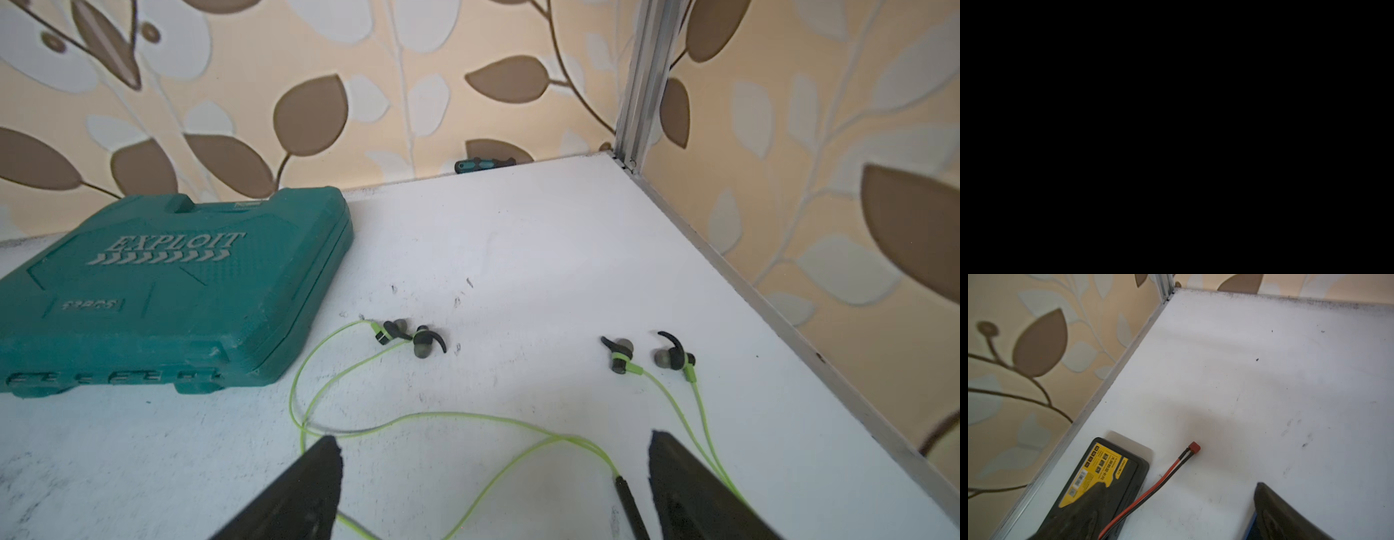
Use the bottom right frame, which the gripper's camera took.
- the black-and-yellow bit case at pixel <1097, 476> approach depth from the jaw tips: 0.067 metres
